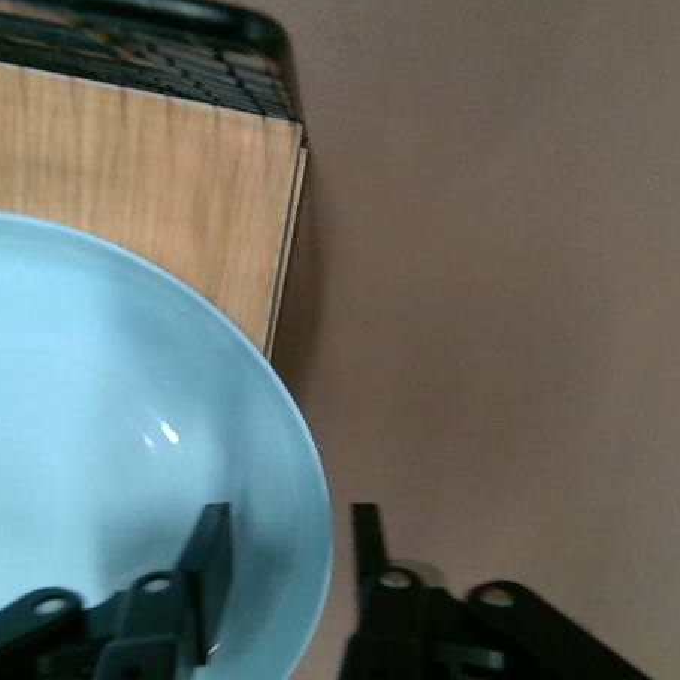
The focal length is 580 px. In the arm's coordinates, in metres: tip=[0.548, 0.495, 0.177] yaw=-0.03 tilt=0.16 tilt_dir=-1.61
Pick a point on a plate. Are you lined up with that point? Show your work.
Plate: pixel (53, 404)
Where the gripper would land: (290, 523)
Error right in the image: about -0.069 m
Error up in the image: about 0.034 m
Image right, in the arm's axes = (cos(yaw), sin(yaw)) = (cos(-0.03), sin(-0.03)) = (1.000, -0.030)
Image up, in the arm's axes = (-sin(yaw), cos(yaw)) = (0.030, 1.000)
Move = error right * image right + error up * image up = -0.069 * (1.000, -0.030) + 0.034 * (0.030, 1.000) = (-0.068, 0.036) m
Target = tip + move = (0.548, 0.495) + (-0.068, 0.036) = (0.480, 0.531) m
Distance to move = sqrt((-0.068)^2 + 0.036^2) = 0.077 m
Lined up (within 0.02 m)? 0.077 >= 0.02, so no
